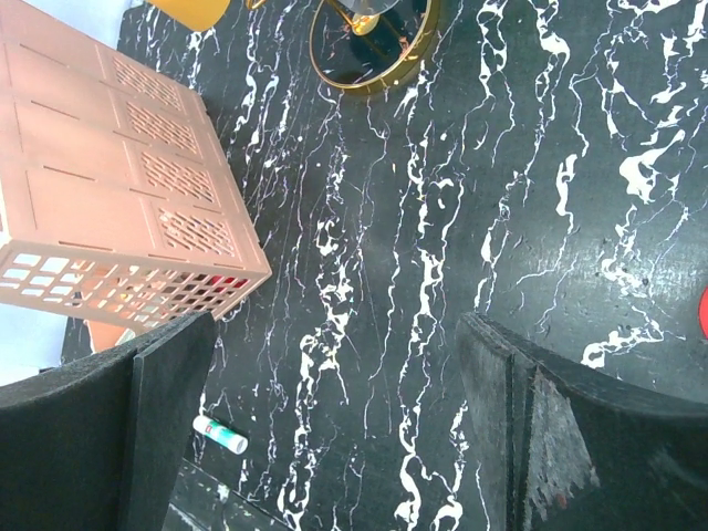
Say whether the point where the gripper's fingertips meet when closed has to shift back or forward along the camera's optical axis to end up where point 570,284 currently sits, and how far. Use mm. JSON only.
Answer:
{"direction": "forward", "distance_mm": 206}

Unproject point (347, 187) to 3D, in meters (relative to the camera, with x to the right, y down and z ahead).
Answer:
(-0.008, -0.092, 0.488)

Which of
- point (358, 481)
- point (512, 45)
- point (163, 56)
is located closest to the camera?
point (512, 45)

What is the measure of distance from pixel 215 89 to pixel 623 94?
526mm

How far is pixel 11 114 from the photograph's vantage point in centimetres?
36.7

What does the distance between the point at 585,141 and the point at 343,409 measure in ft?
1.125

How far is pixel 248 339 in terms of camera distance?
0.547 meters

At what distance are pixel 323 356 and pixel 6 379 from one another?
0.681 meters

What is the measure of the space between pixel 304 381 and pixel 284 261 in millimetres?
143

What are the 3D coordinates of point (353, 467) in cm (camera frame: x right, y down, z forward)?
(-0.1, 20.4, 44.8)

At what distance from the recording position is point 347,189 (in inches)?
19.19

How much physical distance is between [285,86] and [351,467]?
46.1 cm

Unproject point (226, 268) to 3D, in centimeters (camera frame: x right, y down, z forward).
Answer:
(-14.1, -0.1, 47.9)

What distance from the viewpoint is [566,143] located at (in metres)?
0.368

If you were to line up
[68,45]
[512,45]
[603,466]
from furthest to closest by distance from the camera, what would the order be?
[68,45] > [512,45] > [603,466]

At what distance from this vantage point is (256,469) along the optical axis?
51.8cm

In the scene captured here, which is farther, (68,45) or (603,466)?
(68,45)

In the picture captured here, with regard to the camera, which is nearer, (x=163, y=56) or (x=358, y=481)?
(x=358, y=481)

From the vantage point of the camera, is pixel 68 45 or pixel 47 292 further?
pixel 68 45

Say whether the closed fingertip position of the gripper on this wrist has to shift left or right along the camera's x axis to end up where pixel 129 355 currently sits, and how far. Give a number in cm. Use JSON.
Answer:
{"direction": "left", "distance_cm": 4.3}

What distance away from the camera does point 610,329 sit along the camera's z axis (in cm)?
33.7

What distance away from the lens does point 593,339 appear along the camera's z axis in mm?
343

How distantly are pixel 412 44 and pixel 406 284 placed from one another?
244 millimetres

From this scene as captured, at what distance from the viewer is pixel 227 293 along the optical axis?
0.532 m

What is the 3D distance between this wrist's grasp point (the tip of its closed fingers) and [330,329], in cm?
33.6

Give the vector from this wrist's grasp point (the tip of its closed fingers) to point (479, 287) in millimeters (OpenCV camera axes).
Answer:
(122, -1, 247)

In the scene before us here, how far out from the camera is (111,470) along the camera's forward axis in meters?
0.084
